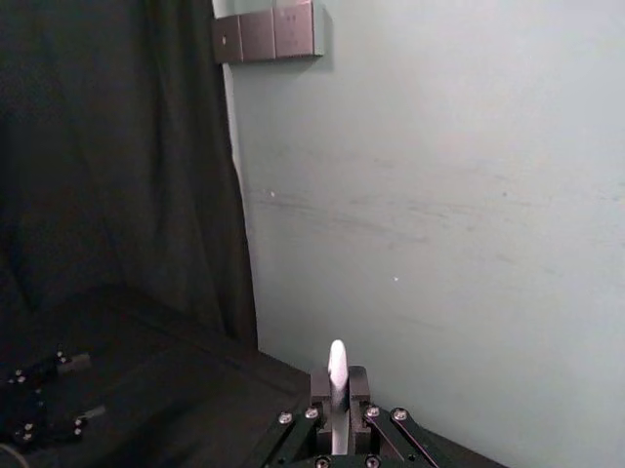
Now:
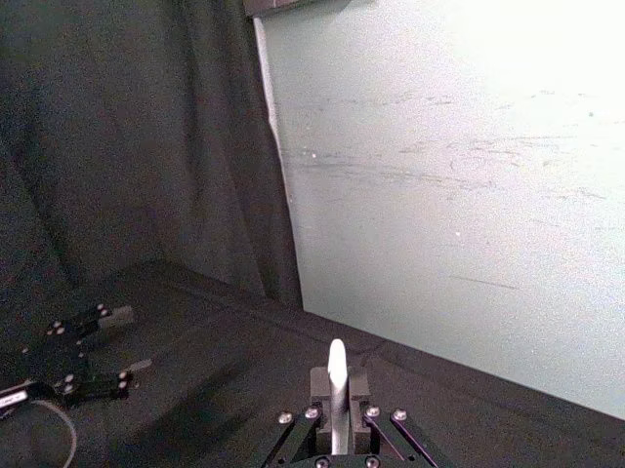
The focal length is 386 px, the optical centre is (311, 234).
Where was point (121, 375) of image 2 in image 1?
[77, 422]
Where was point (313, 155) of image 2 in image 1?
[272, 194]
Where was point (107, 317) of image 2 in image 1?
[66, 364]
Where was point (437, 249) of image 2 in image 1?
[378, 290]
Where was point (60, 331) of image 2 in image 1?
[21, 379]
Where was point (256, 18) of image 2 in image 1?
[225, 64]
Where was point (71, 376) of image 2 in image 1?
[31, 425]
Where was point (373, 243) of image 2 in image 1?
[323, 279]
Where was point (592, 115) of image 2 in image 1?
[505, 194]
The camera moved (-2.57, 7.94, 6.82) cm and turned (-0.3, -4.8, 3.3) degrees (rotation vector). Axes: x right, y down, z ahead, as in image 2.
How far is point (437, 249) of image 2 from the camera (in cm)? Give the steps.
In image 1: (378, 290)
Lens distortion: small
With the camera's turn undone = (378, 290) rotated by (0.3, 4.8, -3.3) degrees = (415, 284)
Disparity in y = 284 - 249 = 35 px
Pixels from centre = 284 - 234 = 50 px
Depth = (focal length * move down - pixels from centre * move ahead) / disparity = (386 * 7.94 - 50 * 6.82) / 35 = (3064.84 - 341) / 35 = 2723.84 / 35 = 77.8 cm
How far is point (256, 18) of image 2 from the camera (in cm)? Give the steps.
In image 1: (225, 64)
Lens distortion: small
With the camera's turn undone = (225, 64) rotated by (0.3, 4.8, -3.3) degrees = (249, 69)
Disparity in y = 69 - 18 = 51 px
Pixels from centre = 69 - 234 = -165 px
Depth = (focal length * move down - pixels from centre * move ahead) / disparity = (386 * 7.94 - (-165) * 6.82) / 51 = (3064.84 - (-1125.3)) / 51 = 4190.14 / 51 = 82.2 cm
